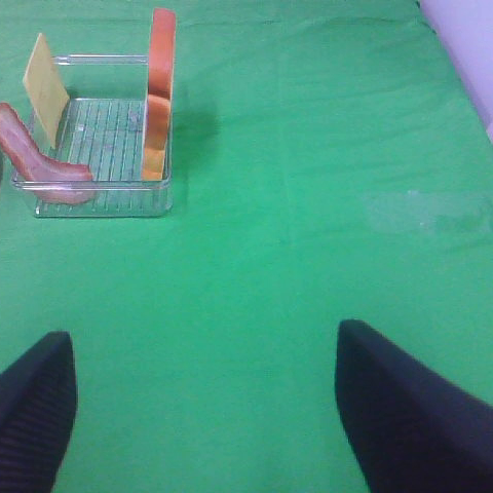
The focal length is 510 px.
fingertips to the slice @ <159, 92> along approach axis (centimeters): 31.9
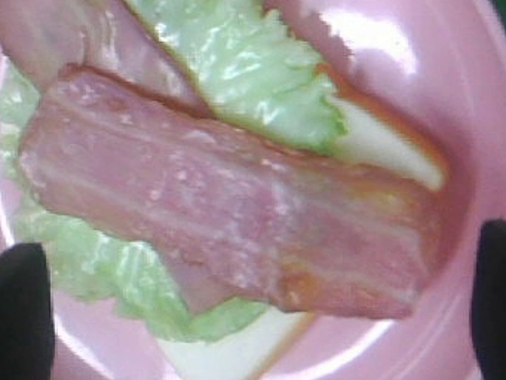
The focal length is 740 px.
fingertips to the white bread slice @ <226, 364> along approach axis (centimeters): 8.5
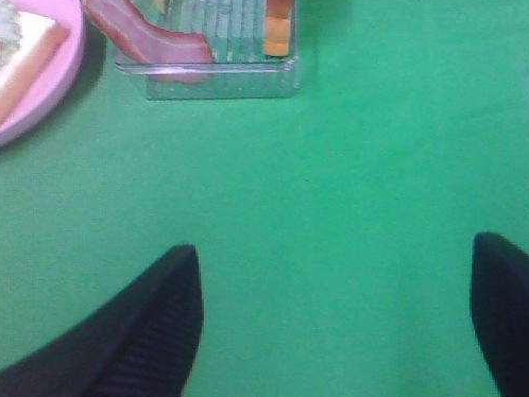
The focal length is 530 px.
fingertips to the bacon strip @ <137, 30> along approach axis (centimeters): 30.3
